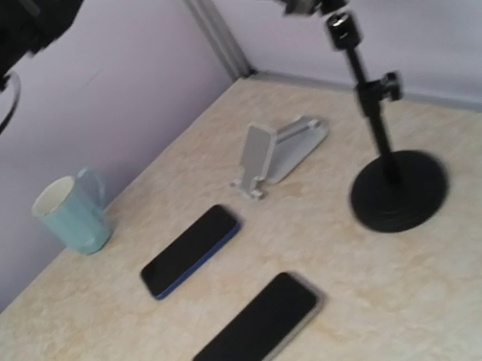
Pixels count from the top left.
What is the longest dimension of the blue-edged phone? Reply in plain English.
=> I make the blue-edged phone about 5.8 inches.
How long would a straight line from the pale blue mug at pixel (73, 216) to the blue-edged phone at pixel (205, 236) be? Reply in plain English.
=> Straight line: 8.3 inches.
